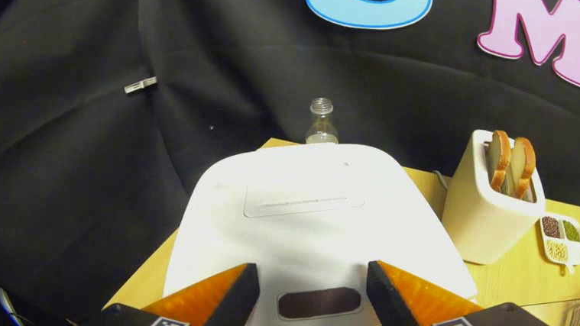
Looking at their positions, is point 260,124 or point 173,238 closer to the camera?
point 173,238

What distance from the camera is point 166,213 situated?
80.4 centimetres

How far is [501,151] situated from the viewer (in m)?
0.245

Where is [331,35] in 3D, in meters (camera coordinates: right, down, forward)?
(0.083, -0.313, 0.455)

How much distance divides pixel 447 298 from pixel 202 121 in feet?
2.483

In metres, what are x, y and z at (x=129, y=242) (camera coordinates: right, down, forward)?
(-0.575, 0.311, 0.686)

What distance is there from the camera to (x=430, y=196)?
17.75 inches

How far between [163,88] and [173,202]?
45.4cm

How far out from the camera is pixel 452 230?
0.317 metres

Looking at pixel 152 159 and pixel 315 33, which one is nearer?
pixel 315 33

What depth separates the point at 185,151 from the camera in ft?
2.504

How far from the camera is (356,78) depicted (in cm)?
49.5

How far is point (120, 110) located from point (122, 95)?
2.01 inches

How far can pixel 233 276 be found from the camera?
0.425 feet

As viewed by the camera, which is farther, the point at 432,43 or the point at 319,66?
the point at 319,66

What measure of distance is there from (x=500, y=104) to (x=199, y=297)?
0.615 m

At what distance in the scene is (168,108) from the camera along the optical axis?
683mm
